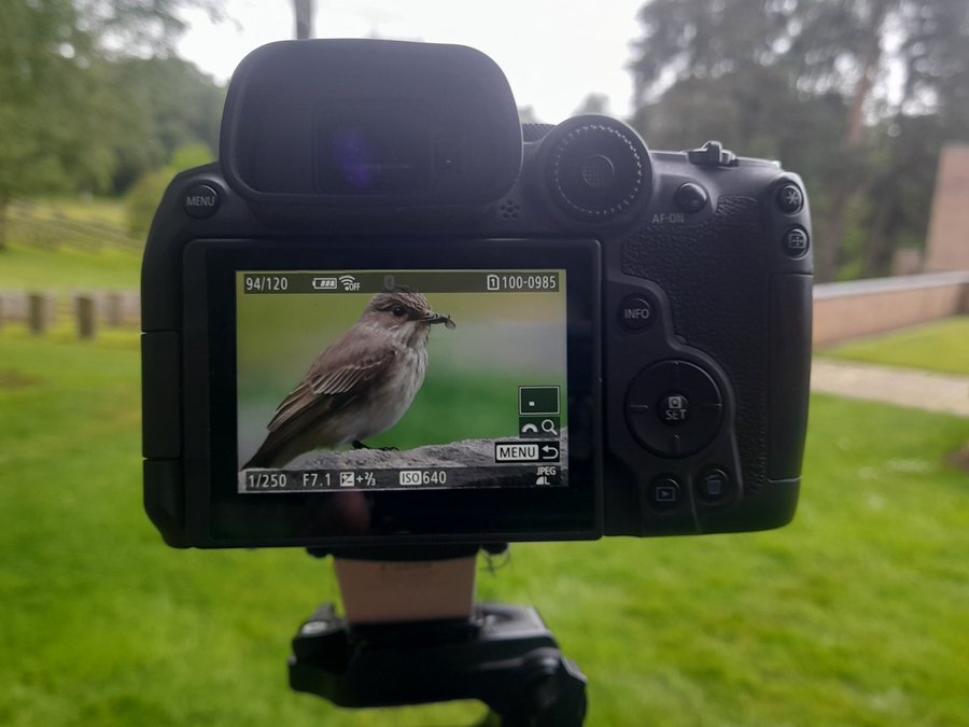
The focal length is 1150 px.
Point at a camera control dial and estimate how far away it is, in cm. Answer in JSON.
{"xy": [674, 407], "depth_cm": 22.4}
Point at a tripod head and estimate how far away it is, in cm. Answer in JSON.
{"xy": [432, 642], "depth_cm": 25.9}
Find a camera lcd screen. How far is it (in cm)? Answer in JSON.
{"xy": [401, 380], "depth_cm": 22.6}
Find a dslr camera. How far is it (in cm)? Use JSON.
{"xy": [467, 320], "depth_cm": 21.9}
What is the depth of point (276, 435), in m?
0.219
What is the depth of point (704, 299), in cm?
23.0
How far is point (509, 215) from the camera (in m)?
0.223
